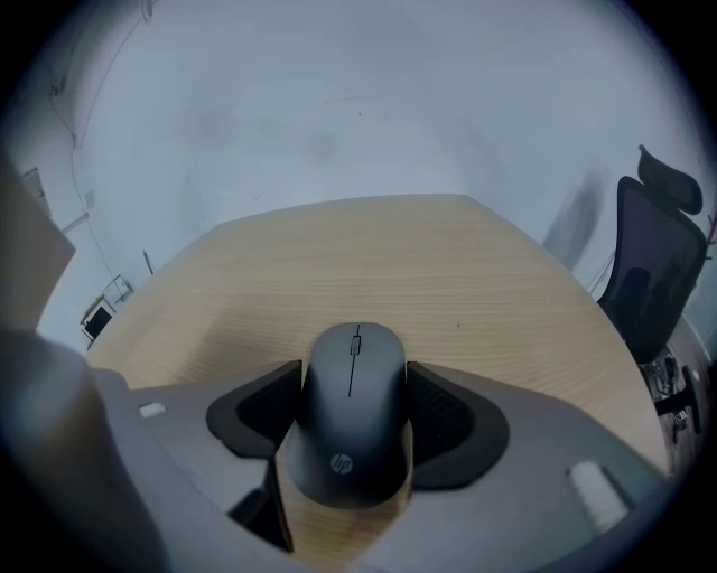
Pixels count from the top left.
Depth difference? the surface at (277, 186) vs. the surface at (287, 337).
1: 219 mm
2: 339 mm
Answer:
2
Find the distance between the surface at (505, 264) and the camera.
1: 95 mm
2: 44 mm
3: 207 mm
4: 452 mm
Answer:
3
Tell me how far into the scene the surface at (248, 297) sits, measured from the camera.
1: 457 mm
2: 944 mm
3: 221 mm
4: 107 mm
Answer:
3
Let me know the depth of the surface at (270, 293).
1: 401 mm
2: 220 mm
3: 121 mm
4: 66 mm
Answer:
2
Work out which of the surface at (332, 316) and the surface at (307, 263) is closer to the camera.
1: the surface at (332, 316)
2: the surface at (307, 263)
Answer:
1
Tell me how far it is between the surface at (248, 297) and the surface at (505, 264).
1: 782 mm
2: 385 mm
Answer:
2
